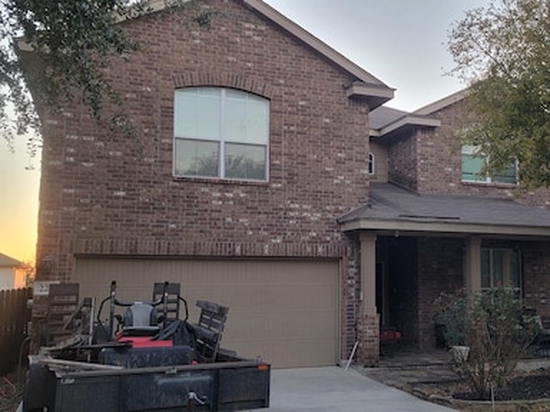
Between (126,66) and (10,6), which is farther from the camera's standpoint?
(126,66)

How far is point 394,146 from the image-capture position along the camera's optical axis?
1711 centimetres

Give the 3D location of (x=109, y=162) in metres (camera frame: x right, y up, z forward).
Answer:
(-2.91, 0.77, 11.70)

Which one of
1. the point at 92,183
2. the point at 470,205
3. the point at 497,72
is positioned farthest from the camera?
the point at 470,205

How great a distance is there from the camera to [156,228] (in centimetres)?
1180

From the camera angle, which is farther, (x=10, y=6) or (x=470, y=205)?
(x=470, y=205)

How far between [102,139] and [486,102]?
667 centimetres

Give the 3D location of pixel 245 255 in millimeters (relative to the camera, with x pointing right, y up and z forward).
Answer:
(-542, -932, 12176)

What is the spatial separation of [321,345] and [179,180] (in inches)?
166

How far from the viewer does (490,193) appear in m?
16.3

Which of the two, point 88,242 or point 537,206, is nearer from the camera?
point 88,242

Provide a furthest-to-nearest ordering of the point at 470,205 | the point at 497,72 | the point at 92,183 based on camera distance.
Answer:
the point at 470,205 > the point at 92,183 > the point at 497,72

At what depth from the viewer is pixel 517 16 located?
938cm

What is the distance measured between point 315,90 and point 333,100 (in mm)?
416

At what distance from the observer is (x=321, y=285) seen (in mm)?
12755

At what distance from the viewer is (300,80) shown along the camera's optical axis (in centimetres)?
1302

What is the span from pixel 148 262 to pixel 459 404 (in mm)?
6009

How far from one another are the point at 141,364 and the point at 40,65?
6490mm

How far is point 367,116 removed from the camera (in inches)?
530

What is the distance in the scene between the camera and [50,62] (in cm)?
1052

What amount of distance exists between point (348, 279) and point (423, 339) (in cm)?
348

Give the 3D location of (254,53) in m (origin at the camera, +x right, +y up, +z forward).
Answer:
(-0.40, 3.02, 12.78)

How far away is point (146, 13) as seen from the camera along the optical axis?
468 inches
